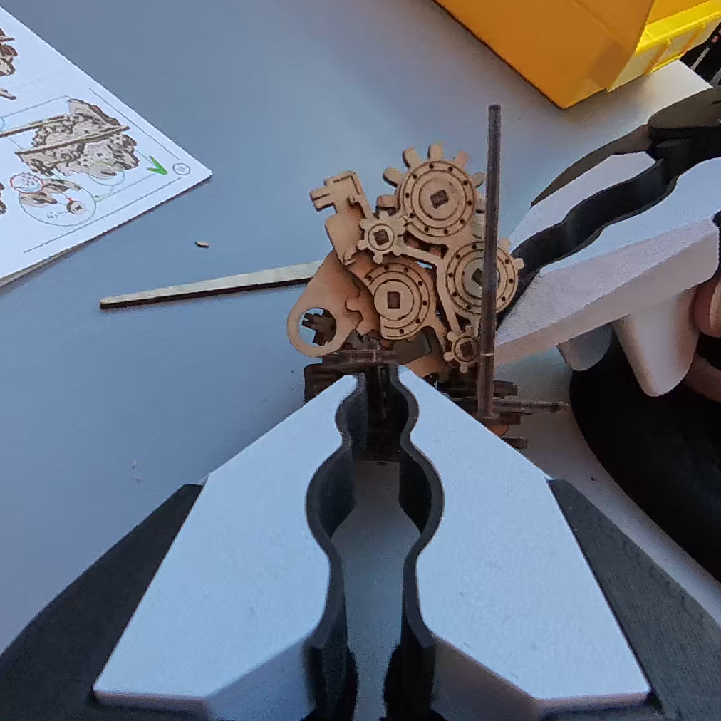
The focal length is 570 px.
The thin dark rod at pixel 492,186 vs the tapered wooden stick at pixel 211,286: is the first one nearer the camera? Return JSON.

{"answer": true}

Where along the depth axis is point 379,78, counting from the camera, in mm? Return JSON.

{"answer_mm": 333}

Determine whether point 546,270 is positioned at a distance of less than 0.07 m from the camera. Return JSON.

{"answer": false}

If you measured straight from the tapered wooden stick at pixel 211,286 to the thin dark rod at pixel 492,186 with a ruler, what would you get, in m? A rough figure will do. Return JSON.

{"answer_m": 0.11}

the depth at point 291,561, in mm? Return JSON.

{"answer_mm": 79}

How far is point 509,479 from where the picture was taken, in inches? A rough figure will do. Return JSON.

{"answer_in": 4}

